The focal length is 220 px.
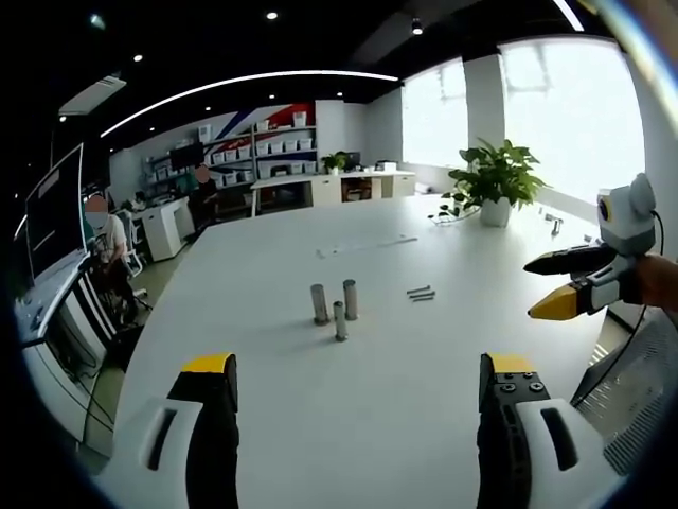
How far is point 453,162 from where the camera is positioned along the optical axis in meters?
3.048

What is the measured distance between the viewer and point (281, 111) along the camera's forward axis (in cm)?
435.8

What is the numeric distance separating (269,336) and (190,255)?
54.4 centimetres

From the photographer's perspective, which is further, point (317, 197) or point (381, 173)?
point (381, 173)

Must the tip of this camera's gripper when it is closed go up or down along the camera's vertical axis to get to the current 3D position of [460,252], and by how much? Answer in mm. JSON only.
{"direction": "up", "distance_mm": 74}

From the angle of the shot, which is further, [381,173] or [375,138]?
[375,138]

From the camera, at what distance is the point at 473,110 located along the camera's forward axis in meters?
2.221

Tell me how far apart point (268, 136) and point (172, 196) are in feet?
8.303

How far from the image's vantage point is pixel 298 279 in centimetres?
46.7

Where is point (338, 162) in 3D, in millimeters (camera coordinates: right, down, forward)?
(-216, -1456, 3199)

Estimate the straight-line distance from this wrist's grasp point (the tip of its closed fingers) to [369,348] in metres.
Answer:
0.188

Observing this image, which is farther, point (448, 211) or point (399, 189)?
point (399, 189)

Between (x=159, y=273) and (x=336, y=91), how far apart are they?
213.77 inches

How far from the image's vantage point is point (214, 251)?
0.636 metres

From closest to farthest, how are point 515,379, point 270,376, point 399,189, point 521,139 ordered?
1. point 515,379
2. point 270,376
3. point 521,139
4. point 399,189

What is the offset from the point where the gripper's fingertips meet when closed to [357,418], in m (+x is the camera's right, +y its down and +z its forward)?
(0.002, 0.111, 0.079)

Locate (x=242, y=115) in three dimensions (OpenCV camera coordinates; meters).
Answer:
(-2.635, -3.418, 4.071)

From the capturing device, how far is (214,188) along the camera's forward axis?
11.061 feet

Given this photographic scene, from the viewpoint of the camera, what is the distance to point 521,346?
25.0 cm

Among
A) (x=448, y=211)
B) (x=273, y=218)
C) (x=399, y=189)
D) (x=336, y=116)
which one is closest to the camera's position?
(x=448, y=211)

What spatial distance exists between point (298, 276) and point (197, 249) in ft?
1.567

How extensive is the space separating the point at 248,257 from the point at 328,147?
5.048 m

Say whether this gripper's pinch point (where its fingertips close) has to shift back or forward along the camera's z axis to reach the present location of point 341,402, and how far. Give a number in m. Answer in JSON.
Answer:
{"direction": "forward", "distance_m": 0.099}

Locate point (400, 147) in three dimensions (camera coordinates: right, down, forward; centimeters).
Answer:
(99.9, -229.0, 418.2)

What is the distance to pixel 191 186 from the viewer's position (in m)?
2.845

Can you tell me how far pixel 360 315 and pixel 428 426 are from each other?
21.0 cm

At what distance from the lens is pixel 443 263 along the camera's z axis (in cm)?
50.7
